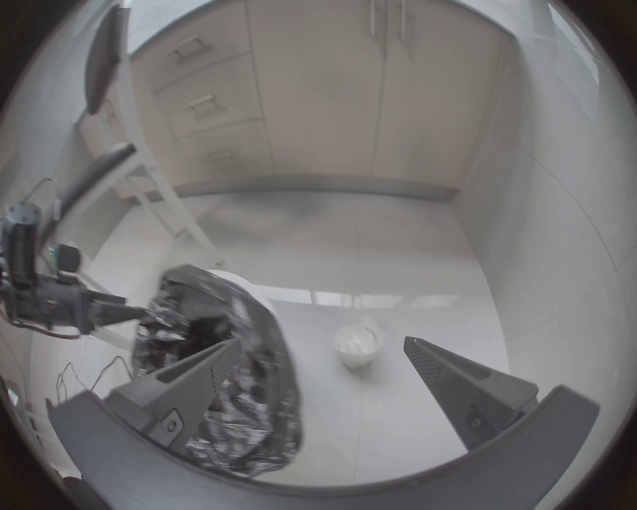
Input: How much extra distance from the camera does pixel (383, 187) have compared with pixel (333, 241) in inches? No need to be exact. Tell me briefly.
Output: 5 in, approximately.
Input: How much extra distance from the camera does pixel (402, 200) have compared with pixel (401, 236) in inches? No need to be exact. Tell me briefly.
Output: 5 in, approximately.
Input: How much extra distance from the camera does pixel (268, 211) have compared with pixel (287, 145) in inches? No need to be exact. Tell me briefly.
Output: 5 in, approximately.
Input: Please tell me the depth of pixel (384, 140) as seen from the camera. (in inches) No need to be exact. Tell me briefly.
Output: Depth: 20 in.
